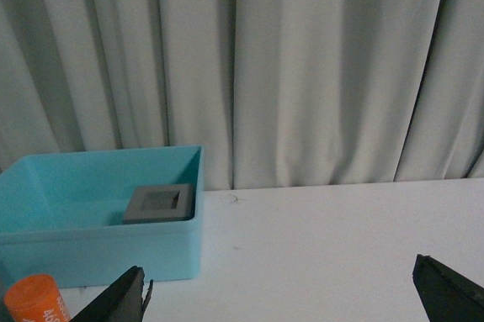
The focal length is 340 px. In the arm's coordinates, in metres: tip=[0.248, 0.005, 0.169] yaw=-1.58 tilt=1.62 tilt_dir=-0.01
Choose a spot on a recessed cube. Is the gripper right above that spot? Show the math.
Recessed cube: at (152, 203)
Where the gripper would land: below the image
Error right in the image ~ -0.139 m
Error up in the image ~ 0.346 m
Image right, in the arm's axes = (cos(yaw), sin(yaw)) = (cos(-1.58), sin(-1.58)) = (-0.009, -1.000)
Image up, in the arm's axes = (-sin(yaw), cos(yaw)) = (1.000, -0.009)
Move = error right * image right + error up * image up = -0.139 * (-0.009, -1.000) + 0.346 * (1.000, -0.009) = (0.347, 0.136) m
Goal = tip + move = (0.248, 0.005) + (0.347, 0.136) = (0.595, 0.141) m
Distance to move = sqrt(0.347**2 + 0.136**2) = 0.373 m
Lined up (within 0.02 m)? 0.373 >= 0.02, so no
